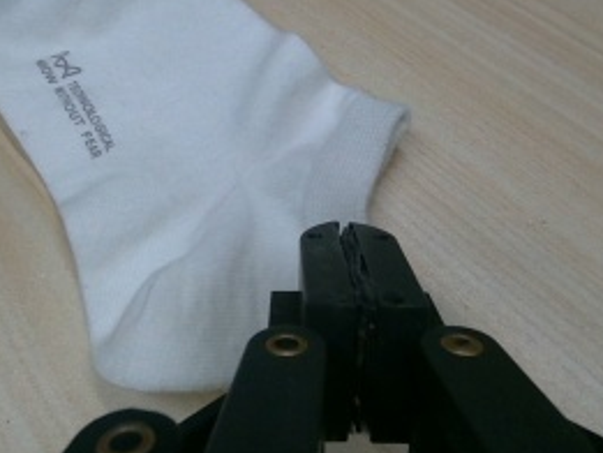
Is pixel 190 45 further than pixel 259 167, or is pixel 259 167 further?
pixel 190 45

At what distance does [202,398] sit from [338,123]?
72 mm

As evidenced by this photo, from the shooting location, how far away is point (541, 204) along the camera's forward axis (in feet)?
0.42

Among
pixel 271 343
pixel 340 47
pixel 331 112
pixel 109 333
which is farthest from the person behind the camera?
pixel 340 47

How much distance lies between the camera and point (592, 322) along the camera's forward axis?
0.372 feet

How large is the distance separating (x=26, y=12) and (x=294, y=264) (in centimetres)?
13.3

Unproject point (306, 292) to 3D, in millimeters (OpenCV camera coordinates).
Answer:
(1, 10, 77)

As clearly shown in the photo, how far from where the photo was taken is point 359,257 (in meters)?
0.09

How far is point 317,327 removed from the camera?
0.07m

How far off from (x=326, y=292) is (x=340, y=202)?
37 mm

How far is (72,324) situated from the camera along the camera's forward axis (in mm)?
117

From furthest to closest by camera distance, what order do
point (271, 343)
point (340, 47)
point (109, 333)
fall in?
point (340, 47)
point (109, 333)
point (271, 343)

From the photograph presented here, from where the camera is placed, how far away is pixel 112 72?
15.2cm

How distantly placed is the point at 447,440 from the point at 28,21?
0.568 ft

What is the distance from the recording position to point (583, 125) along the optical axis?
5.47 inches

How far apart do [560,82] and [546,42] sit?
16mm

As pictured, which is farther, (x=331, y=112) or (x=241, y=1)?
(x=241, y=1)

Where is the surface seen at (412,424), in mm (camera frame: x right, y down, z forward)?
(16, 29, 73)

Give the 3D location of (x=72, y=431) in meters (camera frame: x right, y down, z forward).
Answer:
(-0.049, 0.044, 0.106)

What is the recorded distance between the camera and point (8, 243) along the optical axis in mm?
127

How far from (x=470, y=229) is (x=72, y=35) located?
135mm

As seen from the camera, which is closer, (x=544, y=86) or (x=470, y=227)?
(x=470, y=227)

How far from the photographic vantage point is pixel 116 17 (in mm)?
163
